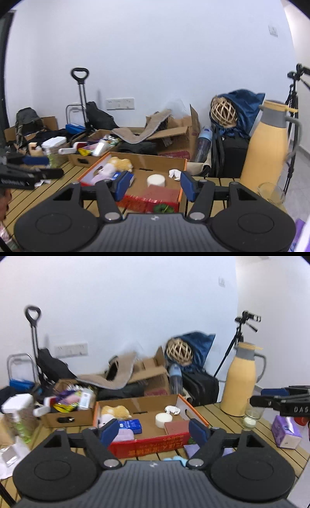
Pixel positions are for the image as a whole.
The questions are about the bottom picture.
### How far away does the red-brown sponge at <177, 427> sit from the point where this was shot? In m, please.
0.436

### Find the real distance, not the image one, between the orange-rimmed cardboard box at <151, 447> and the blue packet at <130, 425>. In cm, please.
12.3

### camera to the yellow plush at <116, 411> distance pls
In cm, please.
47.9

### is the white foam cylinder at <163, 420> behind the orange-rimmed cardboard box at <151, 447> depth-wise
Yes

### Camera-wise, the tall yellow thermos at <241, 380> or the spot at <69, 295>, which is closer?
tall yellow thermos at <241, 380>

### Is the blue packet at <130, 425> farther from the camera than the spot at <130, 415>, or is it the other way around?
spot at <130, 415>

